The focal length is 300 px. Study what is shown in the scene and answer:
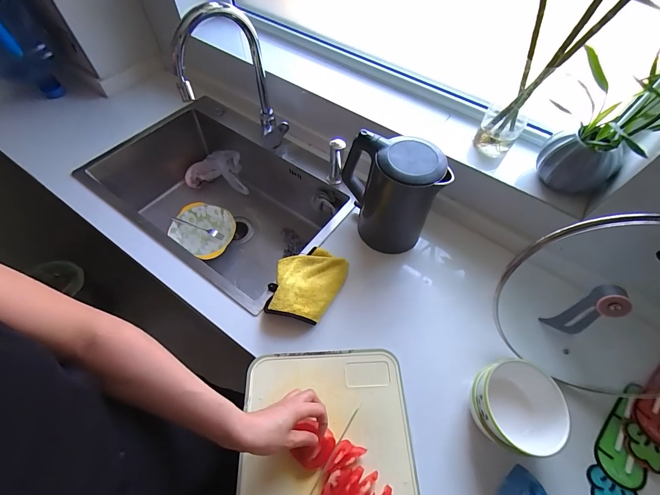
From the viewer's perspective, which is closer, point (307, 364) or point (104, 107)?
point (307, 364)

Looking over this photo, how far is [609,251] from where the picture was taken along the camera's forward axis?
0.577 meters

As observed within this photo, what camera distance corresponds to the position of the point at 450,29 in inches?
38.72

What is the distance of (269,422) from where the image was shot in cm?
41.2

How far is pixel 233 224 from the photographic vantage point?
3.037 ft

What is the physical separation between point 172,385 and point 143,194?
796mm

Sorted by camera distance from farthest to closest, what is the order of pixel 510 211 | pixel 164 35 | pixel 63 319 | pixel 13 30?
1. pixel 164 35
2. pixel 13 30
3. pixel 510 211
4. pixel 63 319

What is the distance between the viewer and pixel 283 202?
0.985 metres

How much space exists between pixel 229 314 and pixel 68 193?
549mm

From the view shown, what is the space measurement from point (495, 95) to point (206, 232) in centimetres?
123.9

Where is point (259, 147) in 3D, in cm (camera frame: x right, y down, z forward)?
(-20.8, -29.7, 90.3)

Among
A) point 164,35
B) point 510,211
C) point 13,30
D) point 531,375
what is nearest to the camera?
point 531,375

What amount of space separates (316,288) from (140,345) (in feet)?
1.057

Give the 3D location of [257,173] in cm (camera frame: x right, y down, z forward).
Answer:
(-23.3, -24.0, 98.8)

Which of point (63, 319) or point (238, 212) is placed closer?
point (63, 319)

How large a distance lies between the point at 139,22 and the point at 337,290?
1.142 meters

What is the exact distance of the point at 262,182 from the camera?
100.2 cm

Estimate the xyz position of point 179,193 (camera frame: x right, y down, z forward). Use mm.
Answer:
(-506, -181, 1033)

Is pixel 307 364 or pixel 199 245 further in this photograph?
pixel 199 245

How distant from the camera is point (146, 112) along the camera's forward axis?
3.261 ft

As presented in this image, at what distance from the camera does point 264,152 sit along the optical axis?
0.906m

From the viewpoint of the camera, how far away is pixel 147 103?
991 mm

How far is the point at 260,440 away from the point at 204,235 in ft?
2.201
